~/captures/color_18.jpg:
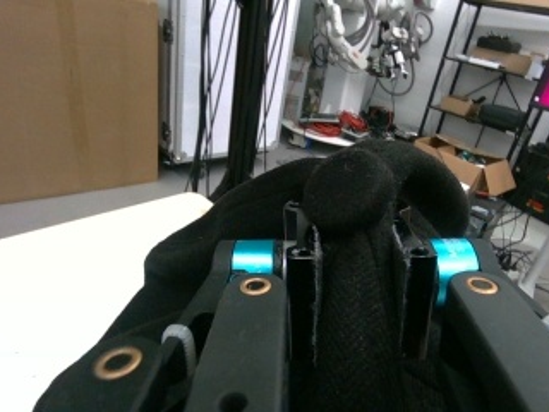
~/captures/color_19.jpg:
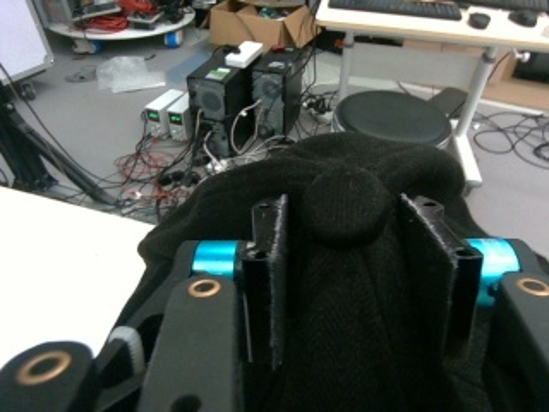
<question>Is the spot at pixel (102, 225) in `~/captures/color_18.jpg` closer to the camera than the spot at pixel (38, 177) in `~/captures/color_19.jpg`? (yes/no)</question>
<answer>yes</answer>
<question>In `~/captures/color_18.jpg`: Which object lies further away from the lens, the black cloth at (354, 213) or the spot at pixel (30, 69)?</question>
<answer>the spot at pixel (30, 69)</answer>
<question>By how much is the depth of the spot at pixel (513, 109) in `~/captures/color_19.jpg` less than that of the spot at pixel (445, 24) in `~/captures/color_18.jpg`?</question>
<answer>68.7 cm</answer>
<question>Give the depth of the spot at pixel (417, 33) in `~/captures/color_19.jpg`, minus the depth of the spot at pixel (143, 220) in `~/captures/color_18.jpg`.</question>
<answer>48.6 cm</answer>
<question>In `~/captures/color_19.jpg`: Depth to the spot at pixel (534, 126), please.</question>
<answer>approximately 197.5 cm</answer>
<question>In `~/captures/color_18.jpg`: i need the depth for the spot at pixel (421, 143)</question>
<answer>approximately 246.5 cm</answer>
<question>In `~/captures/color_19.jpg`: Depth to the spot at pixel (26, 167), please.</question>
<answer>approximately 139.2 cm</answer>
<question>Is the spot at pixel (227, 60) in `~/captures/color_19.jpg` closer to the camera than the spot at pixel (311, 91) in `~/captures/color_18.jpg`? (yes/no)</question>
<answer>yes</answer>
